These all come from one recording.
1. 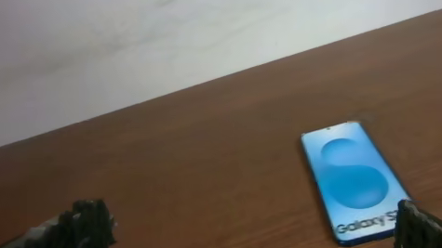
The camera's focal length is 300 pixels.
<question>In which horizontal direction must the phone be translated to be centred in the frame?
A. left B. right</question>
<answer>A. left</answer>
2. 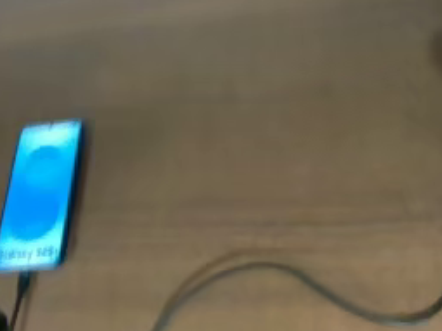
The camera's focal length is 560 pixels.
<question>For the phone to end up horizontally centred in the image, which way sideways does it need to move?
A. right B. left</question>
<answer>A. right</answer>
